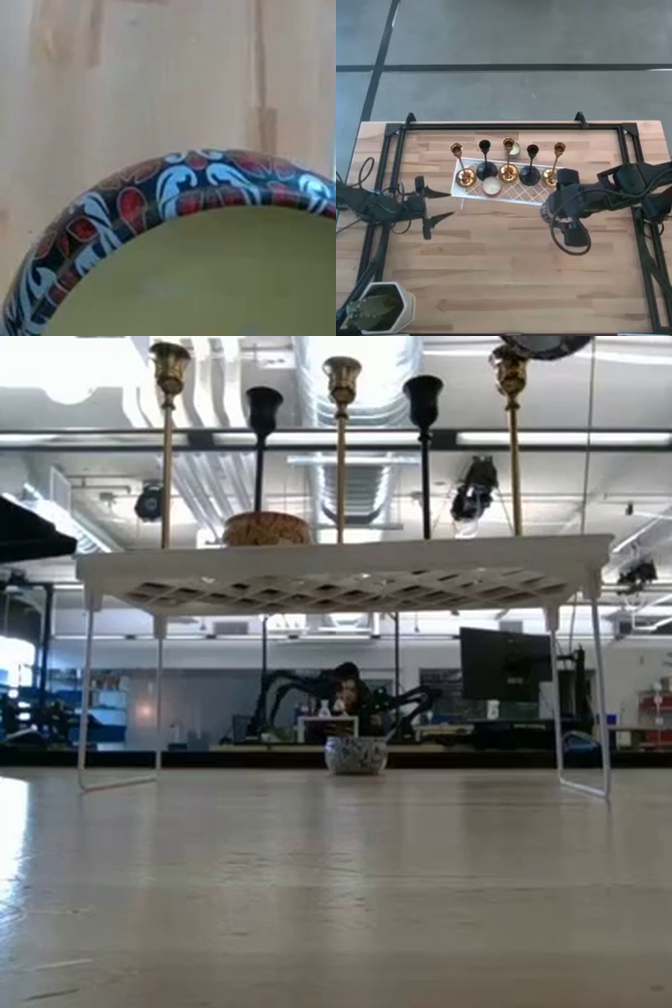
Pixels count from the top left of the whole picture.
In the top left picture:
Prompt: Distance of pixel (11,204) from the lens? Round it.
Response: 0.37m, roughly.

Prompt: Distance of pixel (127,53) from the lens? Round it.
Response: 0.41m, roughly.

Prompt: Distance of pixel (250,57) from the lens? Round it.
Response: 0.42m, roughly.

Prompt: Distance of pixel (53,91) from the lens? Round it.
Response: 0.40m, roughly.

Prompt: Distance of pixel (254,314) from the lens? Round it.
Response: 0.09m, roughly.

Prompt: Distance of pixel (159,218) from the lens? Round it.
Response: 0.08m, roughly.

